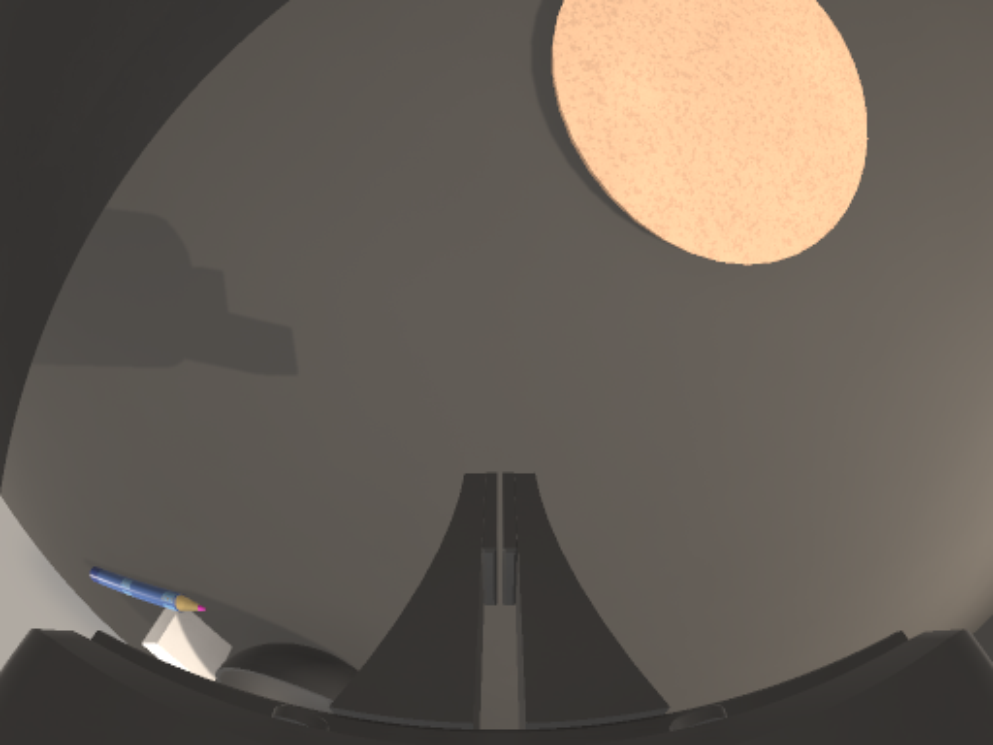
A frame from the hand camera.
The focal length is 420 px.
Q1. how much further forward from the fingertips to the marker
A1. ~5.0 cm

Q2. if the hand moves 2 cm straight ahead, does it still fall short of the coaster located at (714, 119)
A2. Yes

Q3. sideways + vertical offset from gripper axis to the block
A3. Left: 19.6 cm, down: 17.1 cm

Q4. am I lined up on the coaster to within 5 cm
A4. No

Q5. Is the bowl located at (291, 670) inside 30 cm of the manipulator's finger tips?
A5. Yes

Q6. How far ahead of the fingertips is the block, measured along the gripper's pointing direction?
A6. ~3.6 cm

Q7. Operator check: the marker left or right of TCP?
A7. Left

